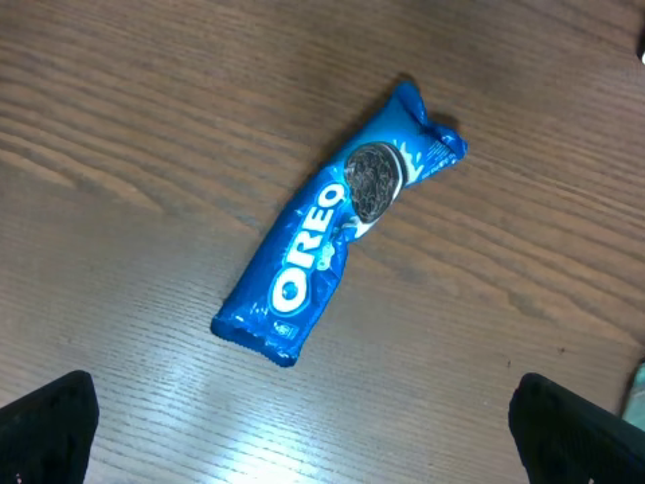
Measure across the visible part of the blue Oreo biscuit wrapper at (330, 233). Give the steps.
Actual size ~ 18.5 cm
Opposite edges: (241, 344), (426, 117)
Size in the image = sqrt((426 - 241)**2 + (344 - 117)**2) = 293 px
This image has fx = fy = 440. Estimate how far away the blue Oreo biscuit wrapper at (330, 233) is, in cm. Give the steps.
Distance from the camera = focal length * actual size / size in the image = 440 * 18.5 / 293 = 27.8 cm
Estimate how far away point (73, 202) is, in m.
0.291
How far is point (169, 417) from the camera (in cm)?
30.1
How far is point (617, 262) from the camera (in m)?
0.300
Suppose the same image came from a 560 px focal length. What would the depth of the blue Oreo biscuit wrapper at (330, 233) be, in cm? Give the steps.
Distance from the camera = focal length * actual size / size in the image = 560 * 18.5 / 293 = 35.4 cm
